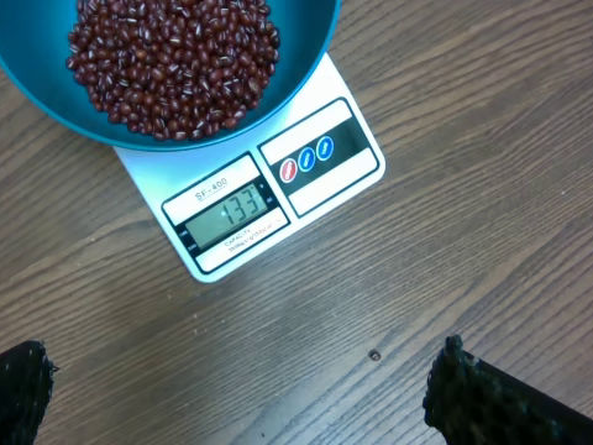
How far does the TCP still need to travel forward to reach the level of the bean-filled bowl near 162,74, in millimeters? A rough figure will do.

162 millimeters

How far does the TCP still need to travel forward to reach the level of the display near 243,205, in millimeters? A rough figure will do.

173 millimeters

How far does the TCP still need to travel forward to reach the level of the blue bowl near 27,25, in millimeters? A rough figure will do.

159 millimeters

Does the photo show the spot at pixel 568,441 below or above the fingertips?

below

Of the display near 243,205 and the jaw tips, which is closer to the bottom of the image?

the jaw tips

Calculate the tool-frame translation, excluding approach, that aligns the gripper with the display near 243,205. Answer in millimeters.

left by 2 millimeters / down by 34 millimeters

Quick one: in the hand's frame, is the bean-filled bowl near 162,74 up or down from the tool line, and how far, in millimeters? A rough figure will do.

up by 49 millimeters

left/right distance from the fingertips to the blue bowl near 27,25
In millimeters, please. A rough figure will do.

left by 114 millimeters

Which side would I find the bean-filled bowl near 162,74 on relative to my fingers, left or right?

left

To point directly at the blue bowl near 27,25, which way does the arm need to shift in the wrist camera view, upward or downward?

up

